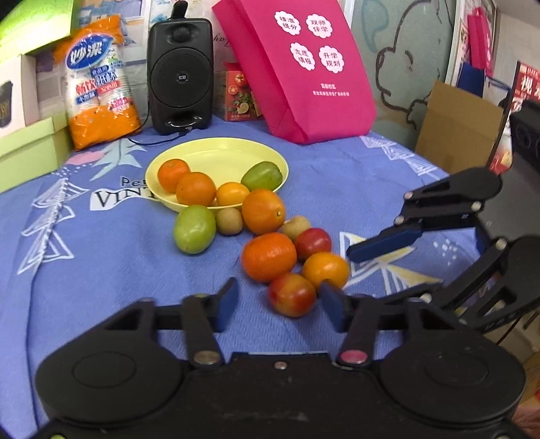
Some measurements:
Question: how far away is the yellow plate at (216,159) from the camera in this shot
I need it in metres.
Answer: The z-distance from the camera to the yellow plate at (216,159) is 0.36 metres.

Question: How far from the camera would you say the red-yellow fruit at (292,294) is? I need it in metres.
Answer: The red-yellow fruit at (292,294) sits 0.15 metres from the camera.

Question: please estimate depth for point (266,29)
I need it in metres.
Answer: Point (266,29) has a depth from the camera of 0.38 metres.

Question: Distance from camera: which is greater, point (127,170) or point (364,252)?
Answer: From the camera's viewpoint, the farther of point (127,170) and point (364,252) is point (127,170).

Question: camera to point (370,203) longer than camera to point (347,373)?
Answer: Yes.

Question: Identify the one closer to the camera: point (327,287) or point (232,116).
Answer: Depth-wise, of point (327,287) and point (232,116), the nearer is point (327,287).

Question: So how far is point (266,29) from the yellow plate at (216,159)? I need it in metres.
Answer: The distance separating point (266,29) and the yellow plate at (216,159) is roughly 0.29 metres.

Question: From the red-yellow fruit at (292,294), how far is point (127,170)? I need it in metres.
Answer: As the crow flies, the red-yellow fruit at (292,294) to point (127,170) is 0.29 metres.

